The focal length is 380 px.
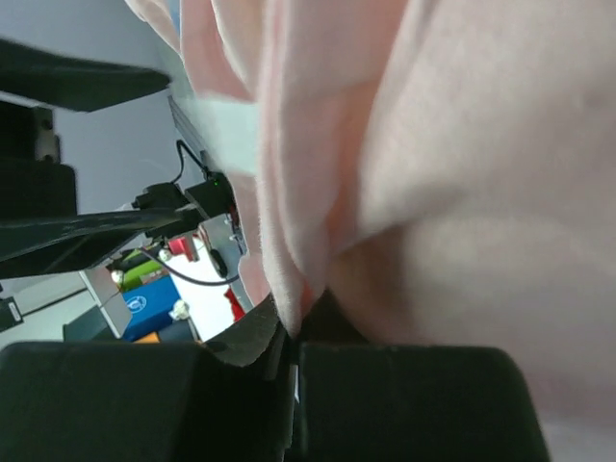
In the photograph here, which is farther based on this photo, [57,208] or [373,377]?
[57,208]

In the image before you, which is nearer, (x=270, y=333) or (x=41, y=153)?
(x=270, y=333)

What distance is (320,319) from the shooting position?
0.304 ft

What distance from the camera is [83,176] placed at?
786 millimetres

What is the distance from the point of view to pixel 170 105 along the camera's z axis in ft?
2.661

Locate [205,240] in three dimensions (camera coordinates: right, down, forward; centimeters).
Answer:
(-34.1, 3.4, 116.9)

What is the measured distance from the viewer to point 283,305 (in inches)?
3.93

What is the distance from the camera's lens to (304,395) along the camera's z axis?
0.031m

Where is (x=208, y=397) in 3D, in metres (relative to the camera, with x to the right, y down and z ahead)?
(-0.011, 0.017, 0.038)

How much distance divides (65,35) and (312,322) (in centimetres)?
77.3

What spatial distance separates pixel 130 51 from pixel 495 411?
0.832 meters

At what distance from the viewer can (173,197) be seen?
0.602 metres

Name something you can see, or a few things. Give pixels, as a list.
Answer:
- pillowcase [433, 144]

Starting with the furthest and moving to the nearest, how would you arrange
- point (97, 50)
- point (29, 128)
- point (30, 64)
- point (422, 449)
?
point (97, 50) → point (29, 128) → point (30, 64) → point (422, 449)

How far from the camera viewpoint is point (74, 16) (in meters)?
0.626

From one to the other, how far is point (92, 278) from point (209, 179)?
678 mm

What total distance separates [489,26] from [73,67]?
0.168 meters

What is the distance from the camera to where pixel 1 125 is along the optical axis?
0.195 meters
